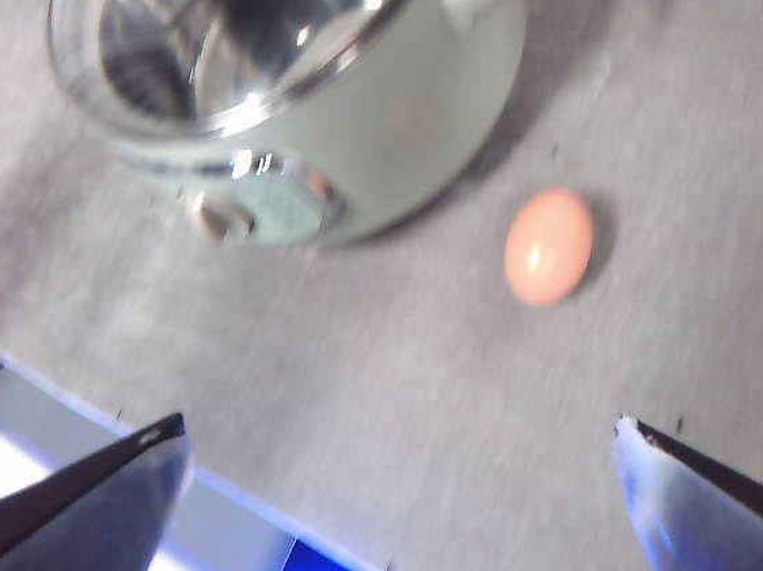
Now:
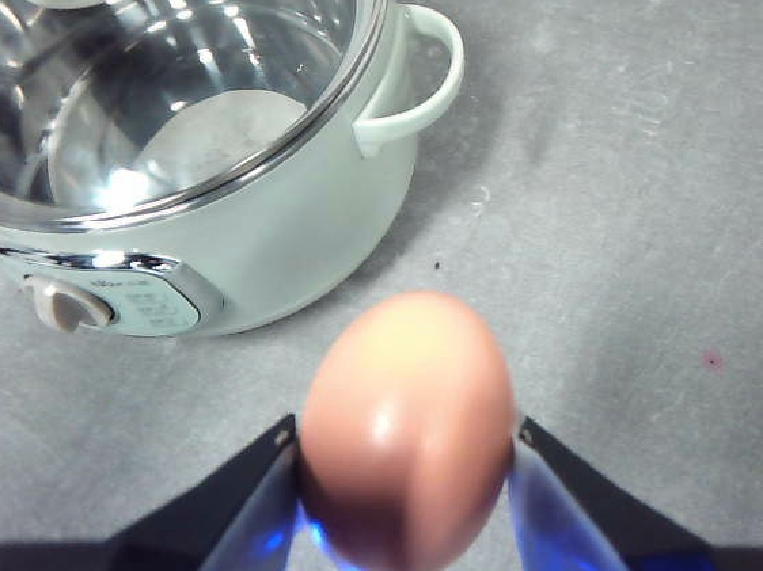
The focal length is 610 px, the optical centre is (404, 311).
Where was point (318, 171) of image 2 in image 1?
[413, 52]
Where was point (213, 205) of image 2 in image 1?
[323, 95]
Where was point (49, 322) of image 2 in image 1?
[201, 232]
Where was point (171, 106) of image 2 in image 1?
[298, 39]
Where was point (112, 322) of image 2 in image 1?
[252, 230]
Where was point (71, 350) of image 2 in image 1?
[231, 268]
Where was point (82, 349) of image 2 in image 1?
[239, 266]
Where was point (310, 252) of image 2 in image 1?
[418, 143]
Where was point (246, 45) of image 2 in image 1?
out of view
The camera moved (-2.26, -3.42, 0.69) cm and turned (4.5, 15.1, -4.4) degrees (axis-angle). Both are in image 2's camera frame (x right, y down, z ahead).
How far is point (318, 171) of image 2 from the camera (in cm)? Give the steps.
In image 1: (413, 52)
Lens distortion: small
Corrected for the turn = (413, 52) rotated by (-4.5, -15.1, 4.4) degrees = (270, 96)
Shift in y = 96 - 171 = -75 px
Pixels from centre = 96 - 311 = -215 px
Depth = (focal length * move down - pixels from centre * move ahead) / shift = (610 * (-3.42) - (-215) * 0.69) / (-75) = (-2086.2 - (-148.35)) / (-75) = -1937.85 / (-75) = 25.8 cm
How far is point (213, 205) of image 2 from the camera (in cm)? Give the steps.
In image 1: (323, 95)
Lens distortion: small
Corrected for the turn = (323, 95) rotated by (-4.5, -15.1, 4.4) degrees = (170, 123)
Shift in y = 123 - 205 = -82 px
Pixels from centre = 123 - 311 = -188 px
Depth = (focal length * move down - pixels from centre * move ahead) / shift = (610 * (-3.42) - (-188) * 0.69) / (-82) = (-2086.2 - (-129.72)) / (-82) = -1956.48 / (-82) = 23.9 cm
